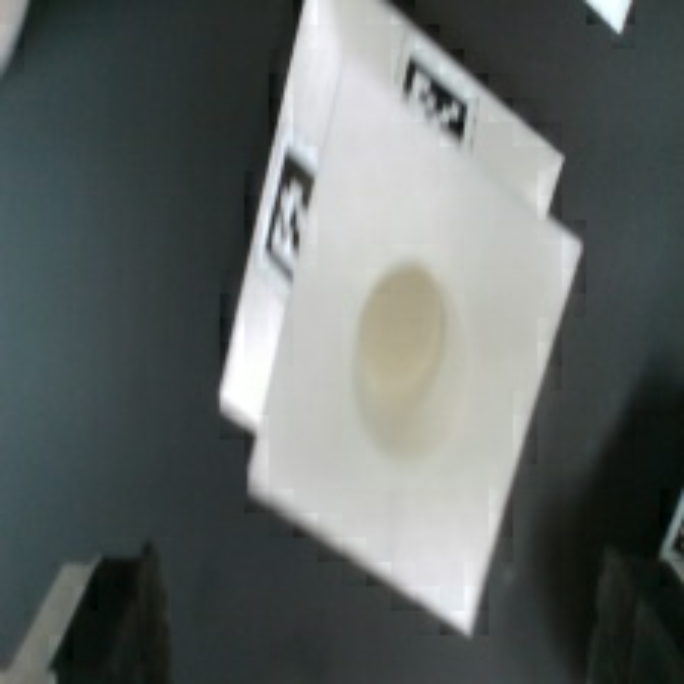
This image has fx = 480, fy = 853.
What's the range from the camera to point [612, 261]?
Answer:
Approximately 0.169 metres.
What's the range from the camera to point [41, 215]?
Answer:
Approximately 0.161 metres.
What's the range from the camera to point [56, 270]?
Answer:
Approximately 0.164 metres.
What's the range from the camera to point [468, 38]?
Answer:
Approximately 0.158 metres.
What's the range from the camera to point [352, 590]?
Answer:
Approximately 0.183 metres.
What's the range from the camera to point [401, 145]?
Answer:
Approximately 0.101 metres.
